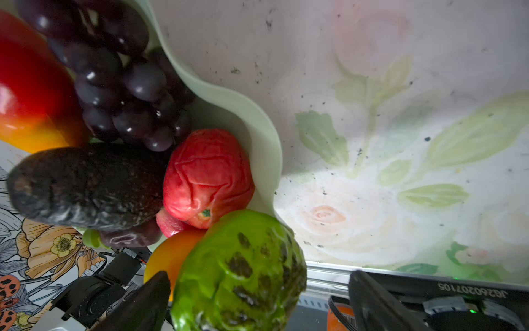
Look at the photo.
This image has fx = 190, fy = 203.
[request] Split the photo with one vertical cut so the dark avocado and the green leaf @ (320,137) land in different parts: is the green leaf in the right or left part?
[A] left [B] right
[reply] B
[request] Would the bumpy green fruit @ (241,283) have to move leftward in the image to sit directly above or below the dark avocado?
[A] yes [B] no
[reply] A
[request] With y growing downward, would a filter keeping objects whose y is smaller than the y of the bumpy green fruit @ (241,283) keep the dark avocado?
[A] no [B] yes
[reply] B
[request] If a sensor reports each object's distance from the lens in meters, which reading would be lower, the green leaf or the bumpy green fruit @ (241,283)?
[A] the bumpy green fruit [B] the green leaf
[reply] A
